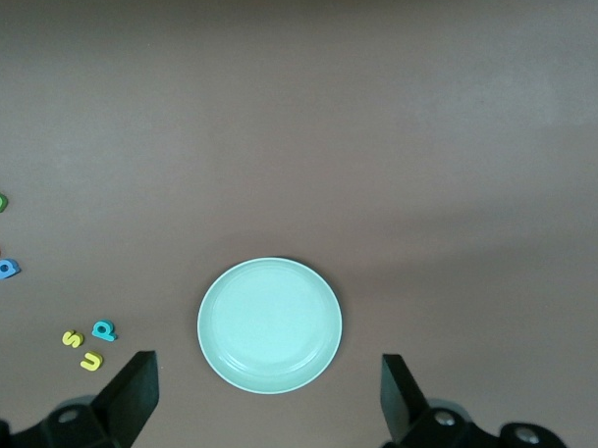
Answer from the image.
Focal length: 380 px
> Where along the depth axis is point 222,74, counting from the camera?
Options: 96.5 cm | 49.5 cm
49.5 cm
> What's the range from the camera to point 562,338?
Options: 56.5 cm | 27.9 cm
56.5 cm
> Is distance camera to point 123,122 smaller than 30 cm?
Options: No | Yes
No
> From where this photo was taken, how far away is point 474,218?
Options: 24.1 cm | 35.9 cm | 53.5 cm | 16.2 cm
53.5 cm
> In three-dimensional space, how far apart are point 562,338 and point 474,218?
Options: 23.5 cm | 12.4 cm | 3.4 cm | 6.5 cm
23.5 cm
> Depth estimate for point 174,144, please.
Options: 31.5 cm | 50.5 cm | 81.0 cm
50.5 cm
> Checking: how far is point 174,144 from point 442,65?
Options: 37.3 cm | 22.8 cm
37.3 cm
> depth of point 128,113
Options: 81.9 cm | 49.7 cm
49.7 cm
